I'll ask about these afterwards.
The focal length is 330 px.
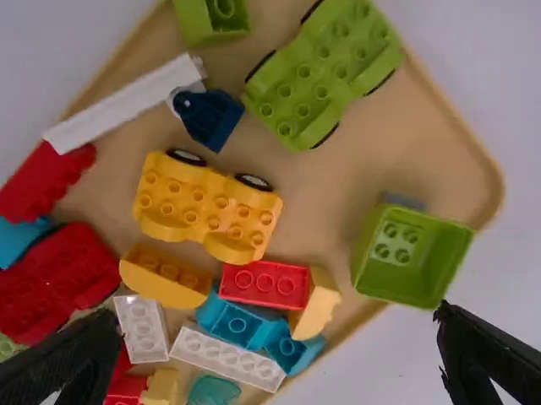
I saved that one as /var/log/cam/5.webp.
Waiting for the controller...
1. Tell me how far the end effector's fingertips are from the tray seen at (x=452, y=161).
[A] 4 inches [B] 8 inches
B
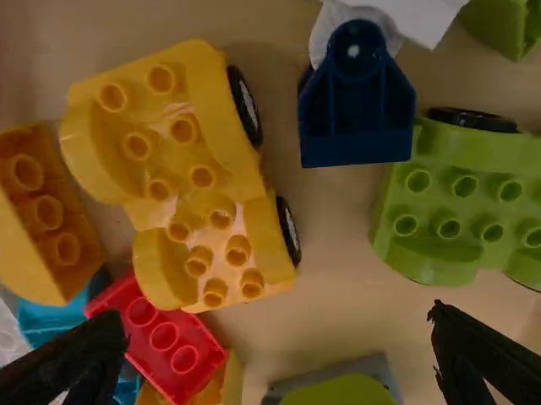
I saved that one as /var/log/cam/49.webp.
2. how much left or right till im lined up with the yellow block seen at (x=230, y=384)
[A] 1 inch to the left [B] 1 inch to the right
A
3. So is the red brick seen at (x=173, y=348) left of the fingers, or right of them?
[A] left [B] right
A
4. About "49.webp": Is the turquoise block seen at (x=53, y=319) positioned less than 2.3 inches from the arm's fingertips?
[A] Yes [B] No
B
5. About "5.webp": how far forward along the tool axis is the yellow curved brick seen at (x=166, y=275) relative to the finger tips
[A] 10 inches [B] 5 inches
B
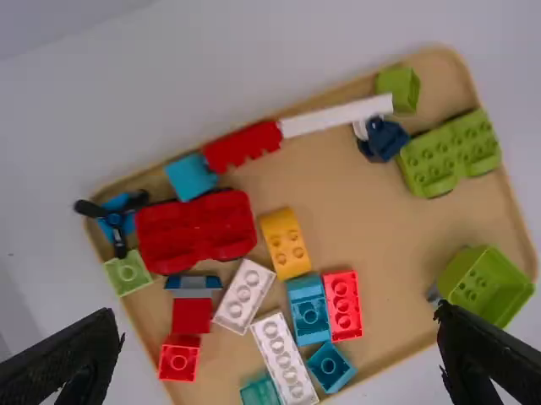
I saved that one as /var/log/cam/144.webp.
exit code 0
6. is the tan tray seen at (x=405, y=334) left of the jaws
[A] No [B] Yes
A
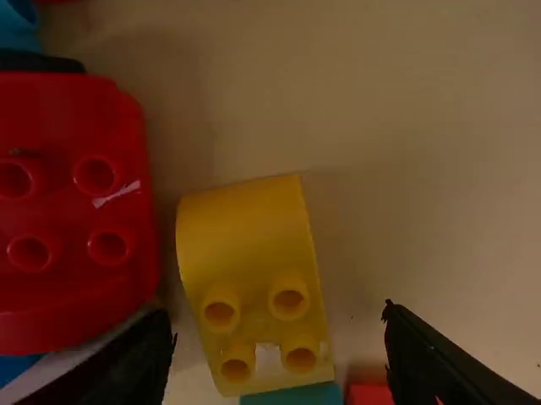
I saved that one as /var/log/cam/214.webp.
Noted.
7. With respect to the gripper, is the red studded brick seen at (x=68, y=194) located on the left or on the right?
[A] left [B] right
A
